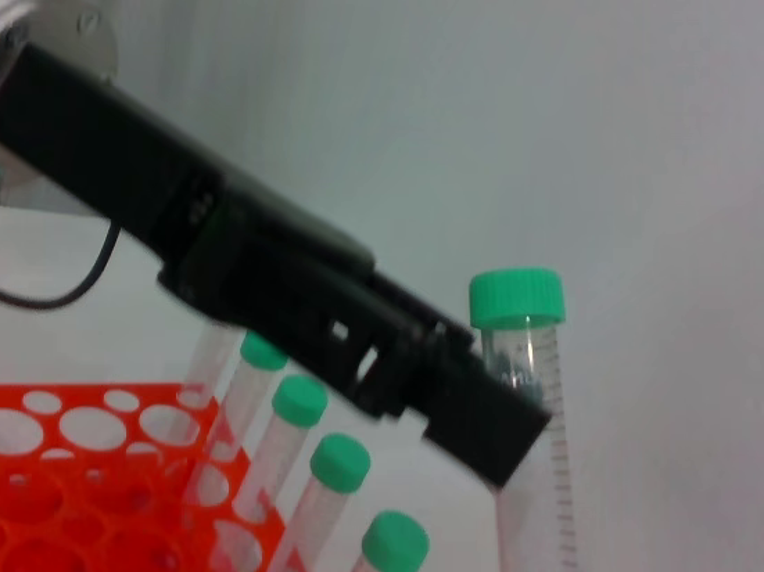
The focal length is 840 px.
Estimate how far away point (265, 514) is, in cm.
35.5
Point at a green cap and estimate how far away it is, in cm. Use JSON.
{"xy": [340, 461], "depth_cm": 30.9}
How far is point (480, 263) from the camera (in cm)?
58.3
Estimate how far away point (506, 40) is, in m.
0.57
